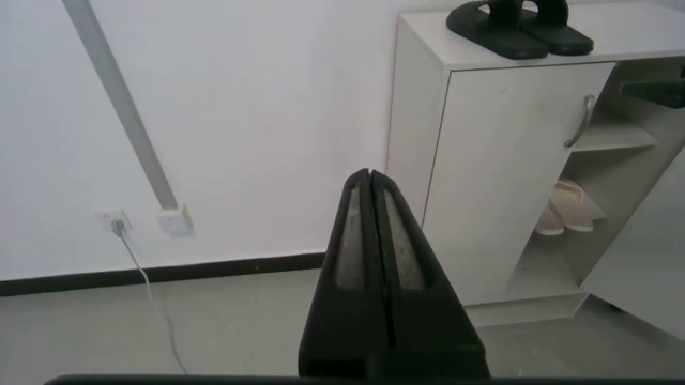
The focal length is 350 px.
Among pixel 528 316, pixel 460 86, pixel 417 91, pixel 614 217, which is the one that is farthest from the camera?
pixel 528 316

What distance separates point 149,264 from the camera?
1086 mm

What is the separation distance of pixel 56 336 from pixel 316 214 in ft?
2.770

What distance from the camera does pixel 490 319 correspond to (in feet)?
3.560

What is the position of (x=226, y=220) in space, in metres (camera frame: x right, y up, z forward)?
(-0.332, -0.068, 1.012)

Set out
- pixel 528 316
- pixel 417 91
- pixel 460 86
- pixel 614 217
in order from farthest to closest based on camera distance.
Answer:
pixel 528 316 > pixel 614 217 > pixel 417 91 > pixel 460 86

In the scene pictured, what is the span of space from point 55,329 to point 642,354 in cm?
176.4

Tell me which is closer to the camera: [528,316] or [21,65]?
[21,65]

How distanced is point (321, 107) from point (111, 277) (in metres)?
0.862

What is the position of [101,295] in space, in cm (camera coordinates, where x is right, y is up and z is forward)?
(-76.0, -31.3, 109.4)

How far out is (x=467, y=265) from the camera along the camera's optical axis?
2.750 ft

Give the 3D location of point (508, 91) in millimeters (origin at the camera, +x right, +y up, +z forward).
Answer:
(260, 163, 531)

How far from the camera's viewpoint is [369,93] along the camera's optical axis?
827 mm

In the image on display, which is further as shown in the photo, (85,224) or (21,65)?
(85,224)

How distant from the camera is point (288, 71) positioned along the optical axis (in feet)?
2.538

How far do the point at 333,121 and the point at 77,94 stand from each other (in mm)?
563

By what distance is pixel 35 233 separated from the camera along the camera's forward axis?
0.955 meters

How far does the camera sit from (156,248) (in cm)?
104.7

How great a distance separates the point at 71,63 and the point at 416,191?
0.751 meters

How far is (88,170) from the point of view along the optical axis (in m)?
0.854

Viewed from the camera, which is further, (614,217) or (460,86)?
(614,217)

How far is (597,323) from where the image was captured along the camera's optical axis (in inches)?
43.02

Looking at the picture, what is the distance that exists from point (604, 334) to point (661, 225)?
1.549ft
